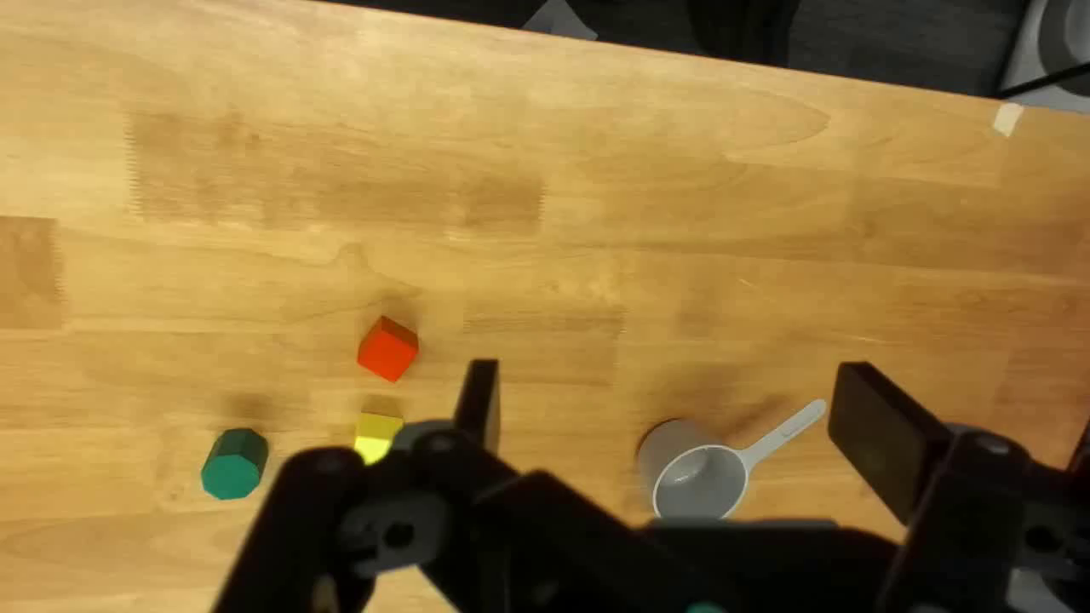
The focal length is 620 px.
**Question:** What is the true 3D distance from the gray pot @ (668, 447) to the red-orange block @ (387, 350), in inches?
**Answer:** 9.8 inches.

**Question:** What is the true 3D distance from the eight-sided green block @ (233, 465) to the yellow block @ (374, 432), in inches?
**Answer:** 3.8 inches.

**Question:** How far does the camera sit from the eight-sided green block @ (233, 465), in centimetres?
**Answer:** 44.3 centimetres.

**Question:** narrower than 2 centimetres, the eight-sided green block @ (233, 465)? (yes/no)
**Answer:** No.

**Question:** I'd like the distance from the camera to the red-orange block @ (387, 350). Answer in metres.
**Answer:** 0.449 metres.

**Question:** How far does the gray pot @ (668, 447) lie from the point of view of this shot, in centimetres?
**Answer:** 53.1 centimetres.

